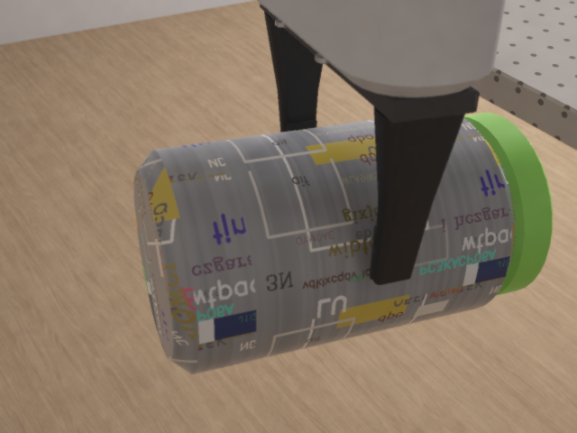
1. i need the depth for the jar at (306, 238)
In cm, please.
21.3 cm.
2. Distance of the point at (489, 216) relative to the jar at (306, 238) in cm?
6.2 cm.
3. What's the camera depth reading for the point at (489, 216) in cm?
23.1 cm.
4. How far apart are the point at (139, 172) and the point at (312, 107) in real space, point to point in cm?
7.5 cm.
